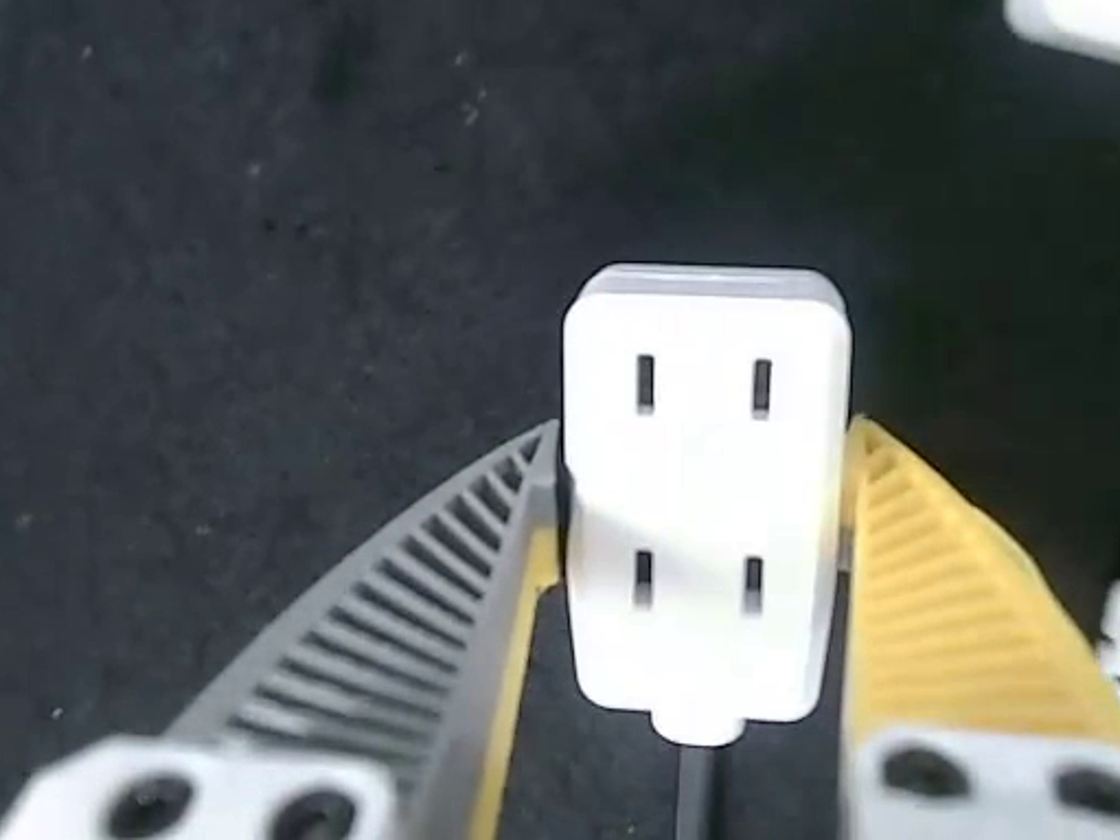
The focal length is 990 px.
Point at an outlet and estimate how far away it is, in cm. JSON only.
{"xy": [702, 369], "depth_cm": 10.1}
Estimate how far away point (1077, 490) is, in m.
0.115
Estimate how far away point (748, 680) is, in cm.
11.0
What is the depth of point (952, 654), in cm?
8.9
